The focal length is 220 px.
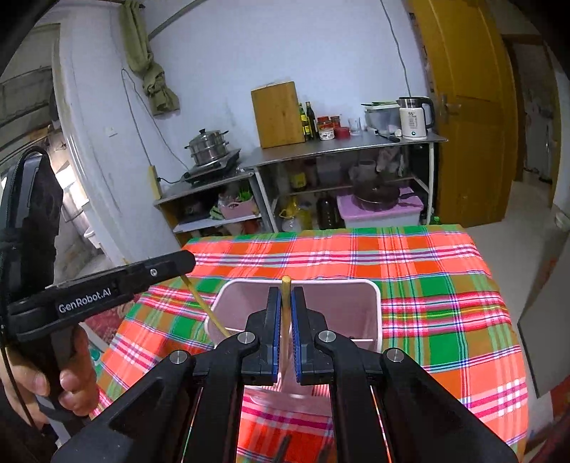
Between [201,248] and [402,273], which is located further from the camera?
[201,248]

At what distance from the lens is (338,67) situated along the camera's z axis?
109.6cm

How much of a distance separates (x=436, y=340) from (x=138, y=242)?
148.7cm

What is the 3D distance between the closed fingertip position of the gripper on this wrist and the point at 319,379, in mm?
67

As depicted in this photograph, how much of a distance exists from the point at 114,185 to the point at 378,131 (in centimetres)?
163.7

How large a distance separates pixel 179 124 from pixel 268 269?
1.59 m

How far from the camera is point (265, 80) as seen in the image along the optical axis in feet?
3.98

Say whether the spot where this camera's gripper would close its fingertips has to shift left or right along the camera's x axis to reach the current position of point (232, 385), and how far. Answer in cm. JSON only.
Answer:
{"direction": "left", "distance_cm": 1.6}

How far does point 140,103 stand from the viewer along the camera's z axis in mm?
1063

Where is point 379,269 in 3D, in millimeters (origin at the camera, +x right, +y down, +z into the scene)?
(169, 54, 356)

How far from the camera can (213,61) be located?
112.9 cm

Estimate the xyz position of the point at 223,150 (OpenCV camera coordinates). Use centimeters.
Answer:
(-38.0, -56.5, 128.0)

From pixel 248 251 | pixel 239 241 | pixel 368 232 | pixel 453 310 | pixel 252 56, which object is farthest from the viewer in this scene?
pixel 252 56

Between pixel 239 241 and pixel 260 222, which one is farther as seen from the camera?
pixel 260 222

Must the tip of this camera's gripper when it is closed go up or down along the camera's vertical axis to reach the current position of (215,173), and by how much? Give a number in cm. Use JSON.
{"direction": "up", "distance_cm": 41.6}

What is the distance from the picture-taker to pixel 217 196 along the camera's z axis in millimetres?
1415

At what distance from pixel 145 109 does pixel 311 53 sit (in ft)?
3.93

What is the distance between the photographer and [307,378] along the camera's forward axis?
0.07m

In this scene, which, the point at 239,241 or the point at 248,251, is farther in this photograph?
the point at 239,241

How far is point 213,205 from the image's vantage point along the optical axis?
144.6 cm

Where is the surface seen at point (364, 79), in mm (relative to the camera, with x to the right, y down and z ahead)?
(548, -1072, 1115)

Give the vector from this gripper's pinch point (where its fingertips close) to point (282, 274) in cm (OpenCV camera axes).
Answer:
(-0.2, 3.1, 28.4)

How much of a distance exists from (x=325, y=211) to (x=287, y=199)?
0.30 metres

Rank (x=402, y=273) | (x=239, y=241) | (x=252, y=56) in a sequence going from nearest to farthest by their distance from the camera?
(x=402, y=273) → (x=239, y=241) → (x=252, y=56)

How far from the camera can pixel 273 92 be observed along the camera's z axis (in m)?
1.23

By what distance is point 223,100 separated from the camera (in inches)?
51.73

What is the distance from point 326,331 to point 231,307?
0.15 metres
